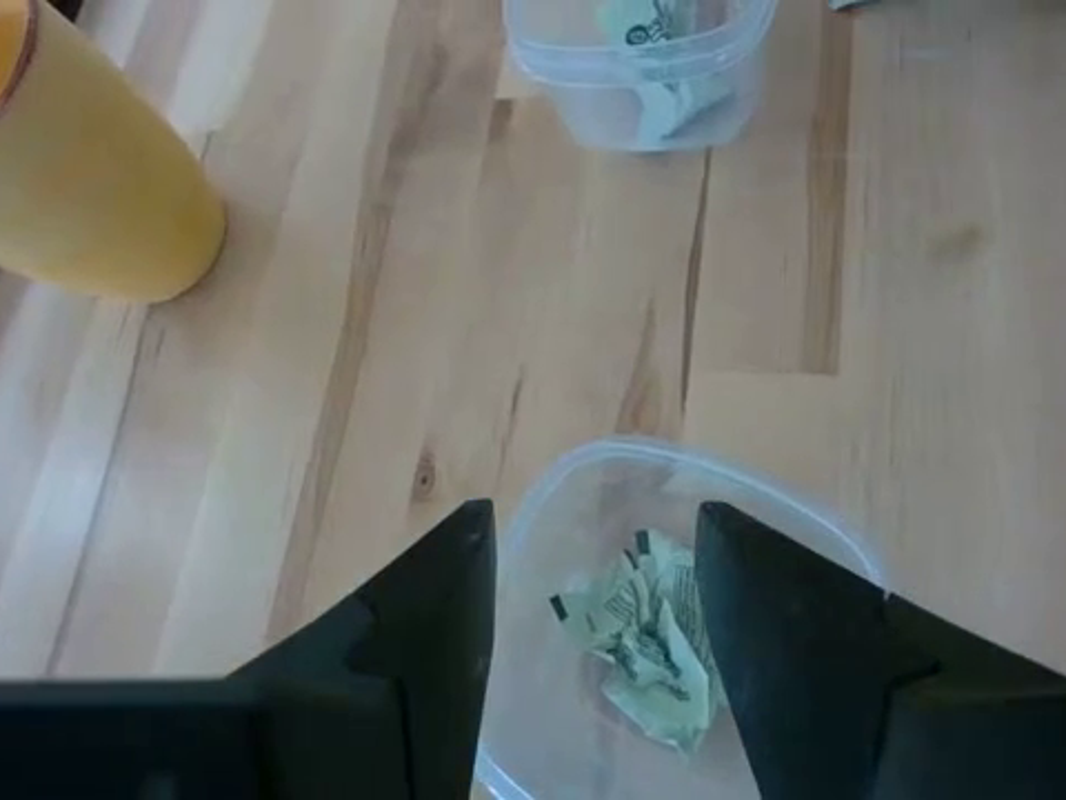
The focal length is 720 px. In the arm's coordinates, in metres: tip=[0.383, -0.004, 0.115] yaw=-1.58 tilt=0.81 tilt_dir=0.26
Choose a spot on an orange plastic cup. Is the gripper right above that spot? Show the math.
Orange plastic cup: at (1, 143)
Where the gripper would land: (668, 618)
Error right in the picture ≈ -0.176 m
Error up in the picture ≈ 0.131 m
Picture right, in the arm's axes = (cos(yaw), sin(yaw)) = (cos(-1.58), sin(-1.58)) = (-0.009, -1.000)
Picture up, in the arm's axes = (-sin(yaw), cos(yaw)) = (1.000, -0.009)
Move = error right * picture right + error up * picture up = -0.176 * (-0.009, -1.000) + 0.131 * (1.000, -0.009) = (0.133, 0.175) m
New position = tip + move = (0.383, -0.004) + (0.133, 0.175) = (0.516, 0.171) m
Length of the move = sqrt(0.133^2 + 0.175^2) = 0.220 m
Lined up (within 0.02 m)? 0.220 >= 0.02, so no
